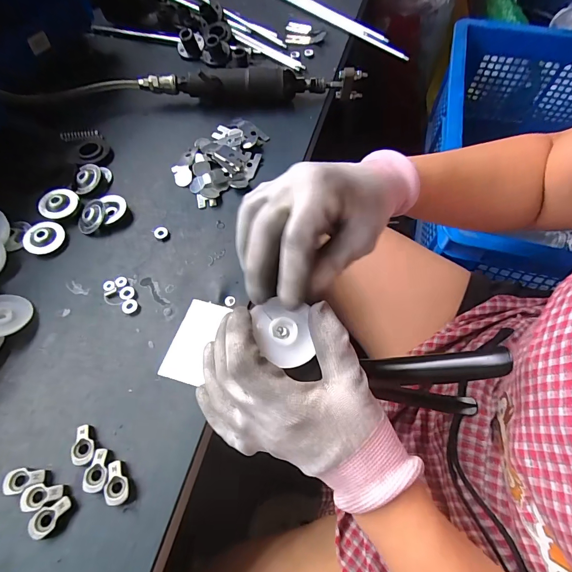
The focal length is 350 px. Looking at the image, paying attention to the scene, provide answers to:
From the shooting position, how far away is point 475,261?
1.633 feet

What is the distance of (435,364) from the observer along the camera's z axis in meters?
0.246

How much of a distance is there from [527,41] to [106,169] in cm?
82.1

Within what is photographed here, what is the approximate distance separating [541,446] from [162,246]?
355 millimetres

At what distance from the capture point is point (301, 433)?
0.206m

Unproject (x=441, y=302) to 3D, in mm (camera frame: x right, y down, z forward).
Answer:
(209, 23, 471)

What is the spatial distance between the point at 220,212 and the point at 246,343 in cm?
22.0

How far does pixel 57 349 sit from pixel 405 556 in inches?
12.49

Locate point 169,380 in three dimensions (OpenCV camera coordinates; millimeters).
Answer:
(-99, 80, 296)

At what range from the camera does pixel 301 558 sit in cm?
32.6

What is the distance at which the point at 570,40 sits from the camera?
0.675m

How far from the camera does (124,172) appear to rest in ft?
1.396

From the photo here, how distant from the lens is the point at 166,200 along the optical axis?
1.299 ft

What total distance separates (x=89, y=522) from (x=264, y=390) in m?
0.177

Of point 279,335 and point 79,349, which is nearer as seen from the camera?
point 279,335

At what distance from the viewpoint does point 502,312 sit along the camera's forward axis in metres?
0.386

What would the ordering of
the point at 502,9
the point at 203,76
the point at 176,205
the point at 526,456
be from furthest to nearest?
the point at 502,9, the point at 203,76, the point at 176,205, the point at 526,456

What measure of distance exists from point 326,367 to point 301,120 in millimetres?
369

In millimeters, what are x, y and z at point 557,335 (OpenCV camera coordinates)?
(171, 31, 221)

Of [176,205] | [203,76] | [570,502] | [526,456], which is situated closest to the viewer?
[570,502]

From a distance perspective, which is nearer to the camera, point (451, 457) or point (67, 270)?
point (451, 457)

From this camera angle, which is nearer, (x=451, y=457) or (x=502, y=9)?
(x=451, y=457)

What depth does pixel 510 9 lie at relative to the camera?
78.7cm
